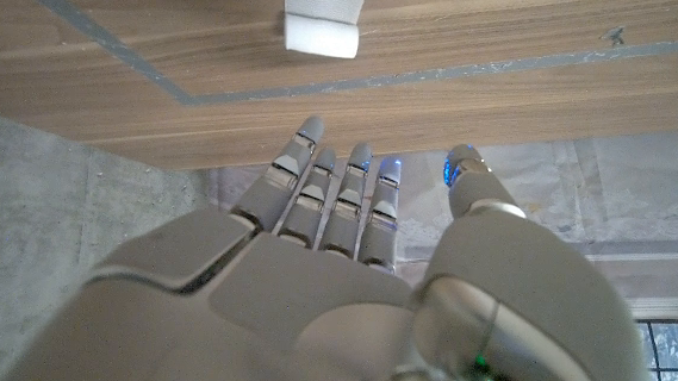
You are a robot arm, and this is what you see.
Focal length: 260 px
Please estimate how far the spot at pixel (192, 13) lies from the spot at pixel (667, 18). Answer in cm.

In the real scene, the spot at pixel (192, 13) and the spot at pixel (667, 18) are separated by 37.0 centimetres, point to point.

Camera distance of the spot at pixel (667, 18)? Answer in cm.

Along the camera's viewing axis, the spot at pixel (667, 18) is 20.3 centimetres out.

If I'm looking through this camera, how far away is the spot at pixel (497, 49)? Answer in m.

The distance from the camera to the spot at pixel (497, 49) is 0.233 metres.

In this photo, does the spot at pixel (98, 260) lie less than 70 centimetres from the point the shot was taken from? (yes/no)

Yes

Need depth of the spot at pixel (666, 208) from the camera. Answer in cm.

The spot at pixel (666, 208) has a depth from the camera of 43.7 centimetres.

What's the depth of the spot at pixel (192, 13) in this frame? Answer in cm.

From the viewpoint of this photo, the spot at pixel (192, 13) is 19.0 centimetres away.

